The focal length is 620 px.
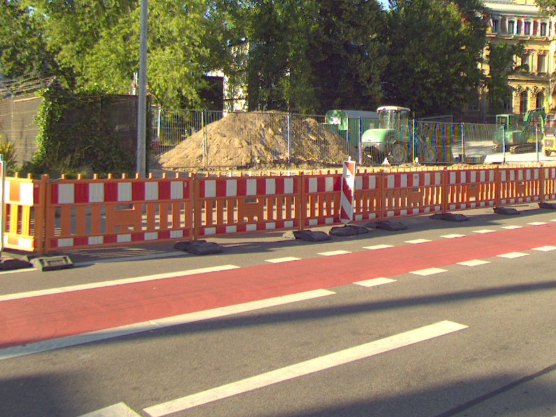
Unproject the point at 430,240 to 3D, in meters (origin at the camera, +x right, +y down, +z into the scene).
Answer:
(2.47, 0.49, 10.04)

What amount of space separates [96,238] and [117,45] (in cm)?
3150

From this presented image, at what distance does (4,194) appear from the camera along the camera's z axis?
829cm

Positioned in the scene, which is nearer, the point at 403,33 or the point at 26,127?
the point at 26,127

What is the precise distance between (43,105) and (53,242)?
6.58 metres

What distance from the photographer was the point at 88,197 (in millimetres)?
8385

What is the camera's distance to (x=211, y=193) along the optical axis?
949cm

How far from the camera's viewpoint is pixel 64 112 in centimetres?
1367

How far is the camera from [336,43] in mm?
47862

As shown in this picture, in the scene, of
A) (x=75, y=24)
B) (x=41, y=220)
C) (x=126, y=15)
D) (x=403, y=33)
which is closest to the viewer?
(x=41, y=220)

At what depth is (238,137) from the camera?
22161mm

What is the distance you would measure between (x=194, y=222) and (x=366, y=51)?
4193 cm

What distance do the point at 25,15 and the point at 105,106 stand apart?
1462 inches

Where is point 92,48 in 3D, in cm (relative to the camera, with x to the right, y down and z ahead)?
(-1149, -957, 3749)

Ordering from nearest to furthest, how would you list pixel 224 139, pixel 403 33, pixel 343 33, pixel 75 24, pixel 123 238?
1. pixel 123 238
2. pixel 224 139
3. pixel 75 24
4. pixel 343 33
5. pixel 403 33

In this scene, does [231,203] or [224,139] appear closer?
[231,203]

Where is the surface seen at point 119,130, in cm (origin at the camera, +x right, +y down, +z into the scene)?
(-377, -180, 1466)

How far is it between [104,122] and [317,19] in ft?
124

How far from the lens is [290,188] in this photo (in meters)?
10.5

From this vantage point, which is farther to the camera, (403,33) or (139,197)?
(403,33)

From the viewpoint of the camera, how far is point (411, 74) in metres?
50.5

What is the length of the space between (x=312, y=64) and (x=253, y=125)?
97.9 ft

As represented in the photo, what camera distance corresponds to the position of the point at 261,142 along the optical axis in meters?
22.3
